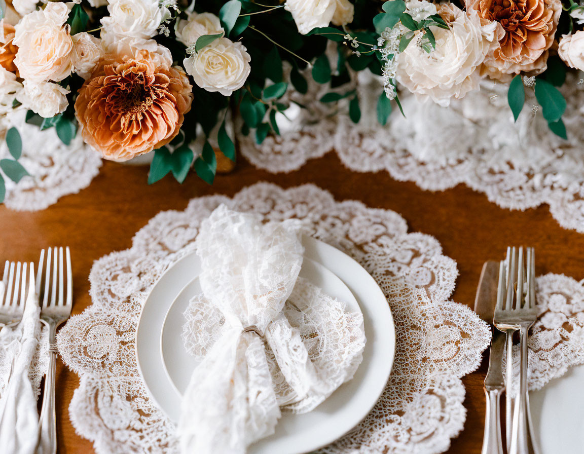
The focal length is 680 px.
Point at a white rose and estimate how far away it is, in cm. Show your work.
Pixel: (448, 57)
Edge pixels: (412, 92), (495, 22)
Span in the image = sqrt((495 - 412)^2 + (92 - 22)^2) = 109 px
Real span: about 9.2 cm
Depth = focal length * real span / span in the image = 680 * 9.2 / 109 = 57.4 cm
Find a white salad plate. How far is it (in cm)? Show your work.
Pixel: (288, 423)
Edge pixels: (136, 338), (392, 357)
Span in the image = sqrt((392 - 136)^2 + (357 - 338)^2) = 257 px
Real span: about 21.5 cm
Depth = focal length * real span / span in the image = 680 * 21.5 / 257 = 56.9 cm
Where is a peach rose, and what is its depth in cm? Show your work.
Pixel: (133, 100)
Edge pixels: (98, 150), (167, 49)
Span in the image = sqrt((167 - 98)^2 + (150 - 49)^2) = 122 px
Real span: about 10.3 cm
Depth = focal length * real span / span in the image = 680 * 10.3 / 122 = 57.4 cm
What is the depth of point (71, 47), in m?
0.552
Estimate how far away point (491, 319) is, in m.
0.607
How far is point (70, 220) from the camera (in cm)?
69.6
